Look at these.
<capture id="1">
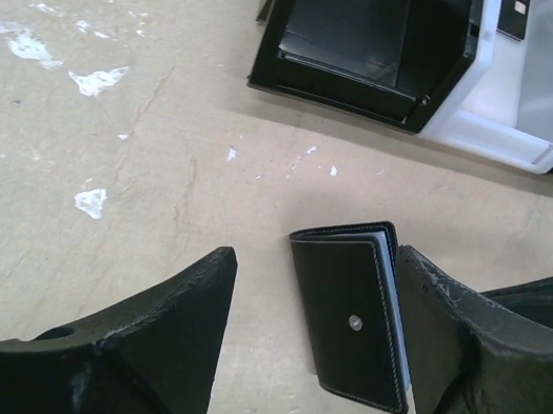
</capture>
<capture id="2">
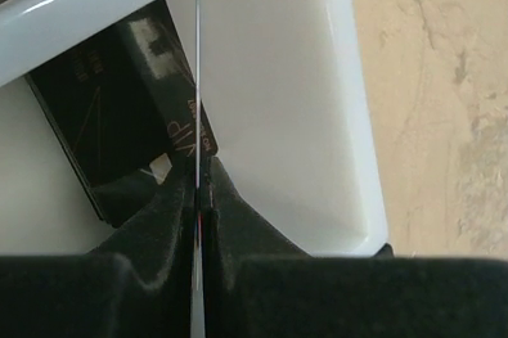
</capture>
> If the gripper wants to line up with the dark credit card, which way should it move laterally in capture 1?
right
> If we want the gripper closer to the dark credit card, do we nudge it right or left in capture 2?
left
